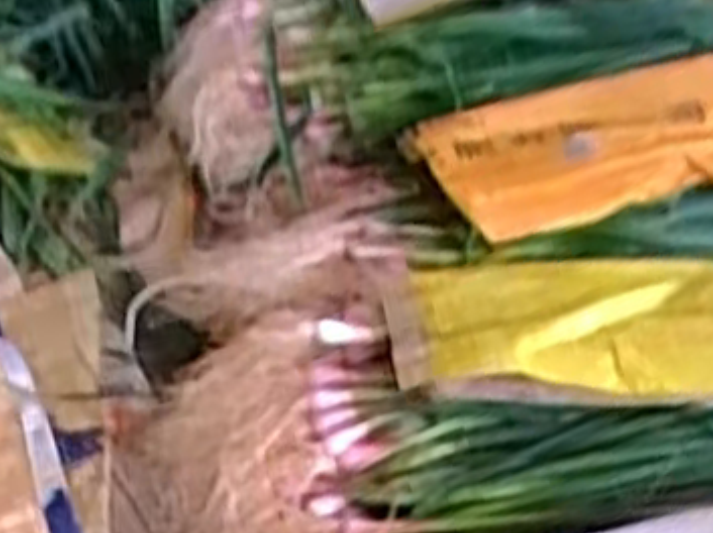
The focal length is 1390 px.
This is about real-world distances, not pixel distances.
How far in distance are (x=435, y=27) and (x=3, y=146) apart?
16.55 inches

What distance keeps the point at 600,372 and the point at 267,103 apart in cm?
54.2

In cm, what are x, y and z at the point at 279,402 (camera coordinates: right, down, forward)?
(-4.6, 8.2, 83.5)

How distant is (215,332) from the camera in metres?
1.069

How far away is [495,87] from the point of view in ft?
3.819

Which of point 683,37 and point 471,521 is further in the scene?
point 683,37

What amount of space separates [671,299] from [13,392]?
44.6 centimetres

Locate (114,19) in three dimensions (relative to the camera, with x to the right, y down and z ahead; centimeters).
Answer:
(-26.1, -26.6, 153.8)

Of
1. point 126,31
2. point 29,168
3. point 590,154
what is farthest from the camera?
point 126,31

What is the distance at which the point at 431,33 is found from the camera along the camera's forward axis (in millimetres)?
1164

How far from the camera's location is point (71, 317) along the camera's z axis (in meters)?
1.075

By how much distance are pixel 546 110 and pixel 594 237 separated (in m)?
0.155

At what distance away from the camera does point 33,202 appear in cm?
127.3

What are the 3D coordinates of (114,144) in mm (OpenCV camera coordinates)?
(-230, -116, 1350)

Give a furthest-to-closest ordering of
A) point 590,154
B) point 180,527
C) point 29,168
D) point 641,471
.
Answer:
point 29,168, point 590,154, point 180,527, point 641,471

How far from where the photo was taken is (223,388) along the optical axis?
0.883 metres

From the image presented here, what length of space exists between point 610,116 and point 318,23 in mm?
311

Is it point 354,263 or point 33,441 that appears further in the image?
point 354,263

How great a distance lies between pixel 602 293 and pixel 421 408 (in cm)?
13.0

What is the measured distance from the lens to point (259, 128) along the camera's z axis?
3.928 feet

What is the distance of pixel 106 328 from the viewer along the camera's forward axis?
109.9cm

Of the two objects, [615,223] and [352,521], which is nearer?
[352,521]

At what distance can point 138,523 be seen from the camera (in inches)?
36.28
